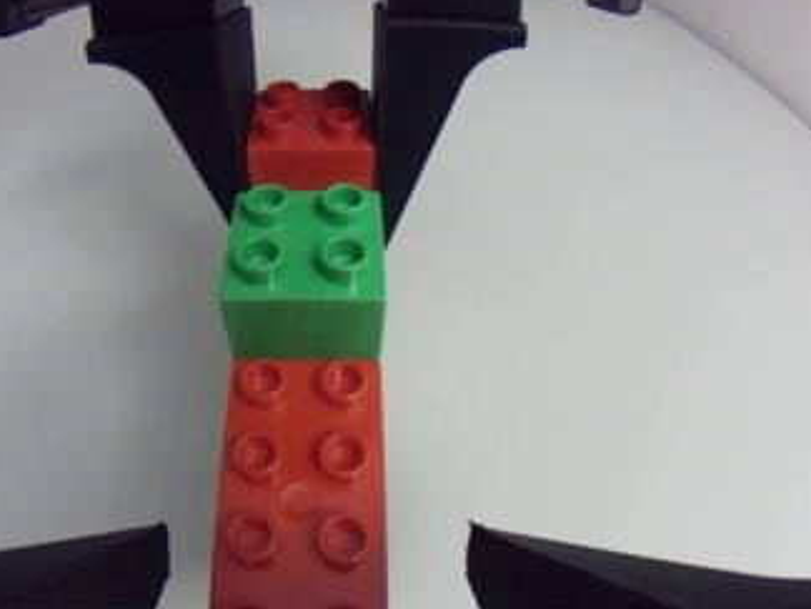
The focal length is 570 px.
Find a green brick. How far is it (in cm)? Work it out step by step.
Pixel: (301, 274)
Edge pixels: (224, 271), (381, 271)
Apparent span = 381 − 224 = 157 px
Actual span ≈ 3.0 cm
Depth = focal length × actual span / apparent span = 570 × 3.0 / 157 = 10.9 cm
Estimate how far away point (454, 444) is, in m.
0.224
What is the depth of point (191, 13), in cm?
10.2
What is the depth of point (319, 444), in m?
0.107
